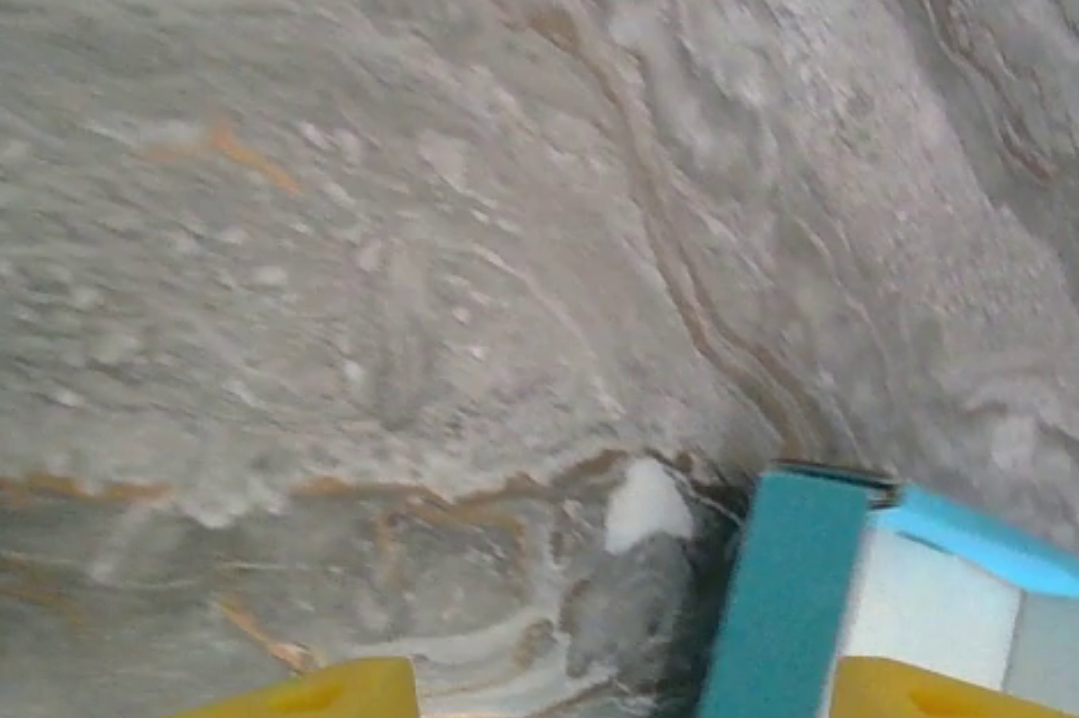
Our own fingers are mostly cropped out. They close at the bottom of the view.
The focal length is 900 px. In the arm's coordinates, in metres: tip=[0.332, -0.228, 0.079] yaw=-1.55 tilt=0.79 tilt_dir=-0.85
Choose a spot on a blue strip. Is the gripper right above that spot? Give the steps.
Blue strip: at (770, 675)
Spot straight below the gripper: (380, 595)
Offset right in the image ≈ 0.065 m
Offset up in the image ≈ -0.018 m
Image right, in the arm's axes = (cos(yaw), sin(yaw)) = (cos(-1.55), sin(-1.55)) = (0.021, -1.000)
Image up, in the arm's axes = (-sin(yaw), cos(yaw)) = (1.000, 0.021)
Move = offset right × image right + offset up × image up = 0.065 × (0.021, -1.000) + (-0.018) × (1.000, 0.021) = (-0.017, -0.065) m
Goal = tip + move = (0.332, -0.228) + (-0.017, -0.065) = (0.315, -0.293) m
Length of the move = √((-0.017)² + (-0.065)²) = 0.067 m
Lined up (within 0.02 m)? 0.067 ≥ 0.02, so no
